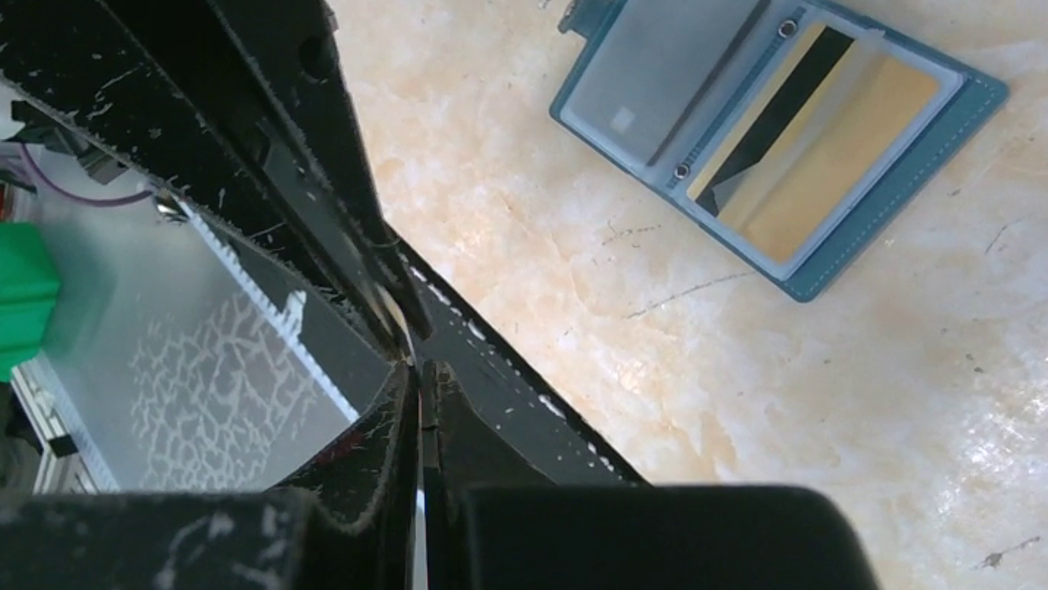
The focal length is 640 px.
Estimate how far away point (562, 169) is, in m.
0.34
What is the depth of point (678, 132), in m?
0.29
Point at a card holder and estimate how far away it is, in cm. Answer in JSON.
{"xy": [772, 107], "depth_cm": 26.5}
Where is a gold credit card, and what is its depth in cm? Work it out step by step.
Pixel: (840, 100)
Edges: (756, 95), (863, 176)
Size in the image = √((863 - 756)² + (176 - 95)²) = 134 px
Actual size ≈ 5.4 cm
Depth = focal length × actual size / size in the image = 640 × 5.4 / 134 = 25.8 cm
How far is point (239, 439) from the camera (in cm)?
54.1
